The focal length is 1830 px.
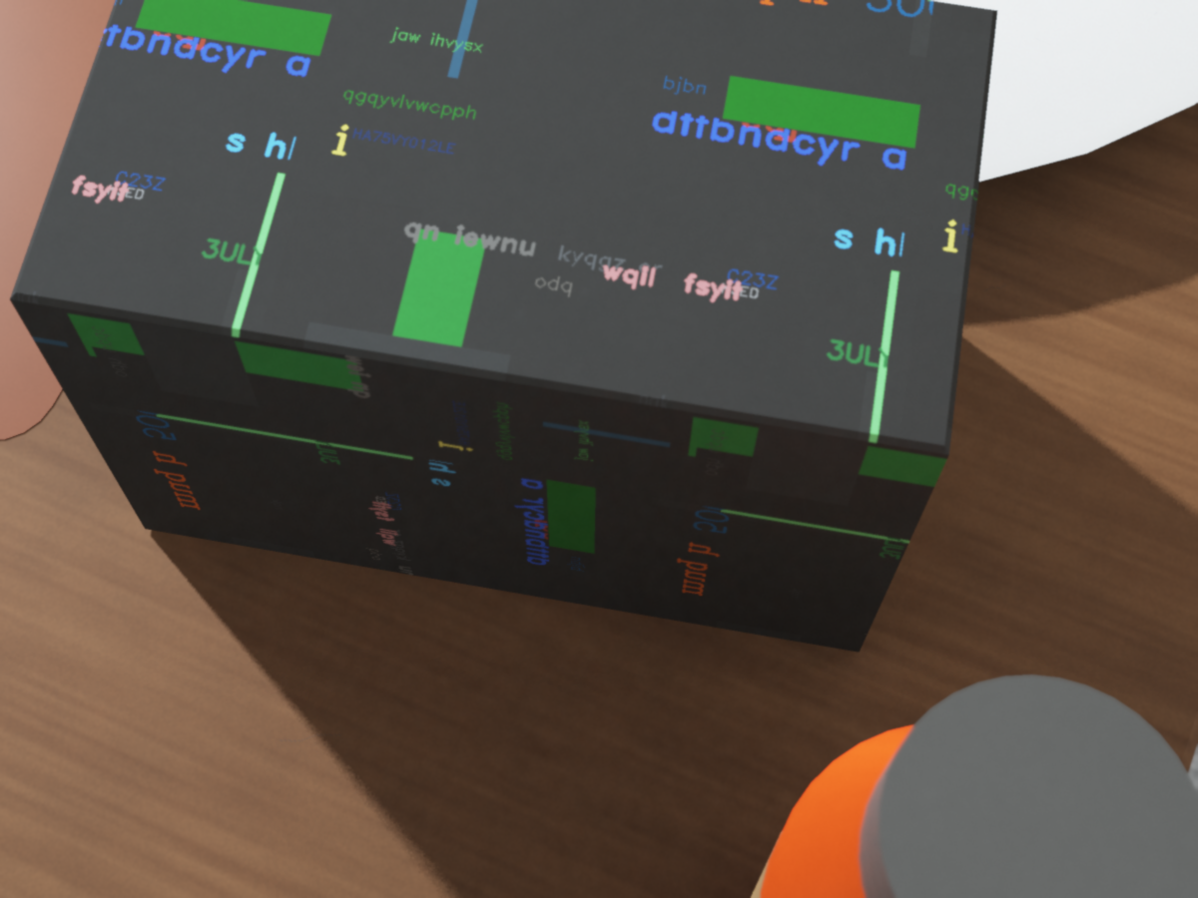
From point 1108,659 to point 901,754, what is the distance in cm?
14.9

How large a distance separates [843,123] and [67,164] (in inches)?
4.14

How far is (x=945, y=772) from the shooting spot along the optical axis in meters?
0.168

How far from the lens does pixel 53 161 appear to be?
1.128ft

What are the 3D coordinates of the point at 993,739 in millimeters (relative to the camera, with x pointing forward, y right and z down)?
(170, 37, 27)

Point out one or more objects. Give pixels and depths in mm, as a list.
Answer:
- box (528, 288): 239 mm

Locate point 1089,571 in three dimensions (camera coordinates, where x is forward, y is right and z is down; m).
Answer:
(0.313, 0.084, 0.021)

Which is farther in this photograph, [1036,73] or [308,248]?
[1036,73]

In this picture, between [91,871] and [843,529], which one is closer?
[843,529]

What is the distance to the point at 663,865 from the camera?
0.292 m

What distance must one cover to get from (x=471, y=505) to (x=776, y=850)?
0.089 meters

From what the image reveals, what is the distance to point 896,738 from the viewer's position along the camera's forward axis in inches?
7.94

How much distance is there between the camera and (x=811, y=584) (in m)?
0.281

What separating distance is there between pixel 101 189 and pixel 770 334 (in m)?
0.091

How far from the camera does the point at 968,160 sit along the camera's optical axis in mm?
248

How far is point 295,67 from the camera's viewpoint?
253mm

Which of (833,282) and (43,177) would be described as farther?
(43,177)

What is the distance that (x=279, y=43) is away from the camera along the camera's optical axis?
25.5 cm
